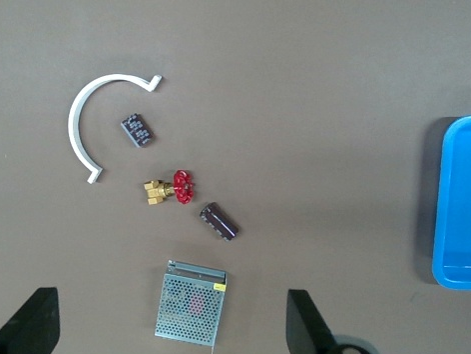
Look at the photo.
- Does the direction the gripper faces take it within 4 cm of the capacitor?
- No
- Lateral offset direction of the red valve relative to the TCP: left or right?
- It's left for the red valve.
- Report the depth value at the capacitor.
- I'd estimate 60.6 cm.
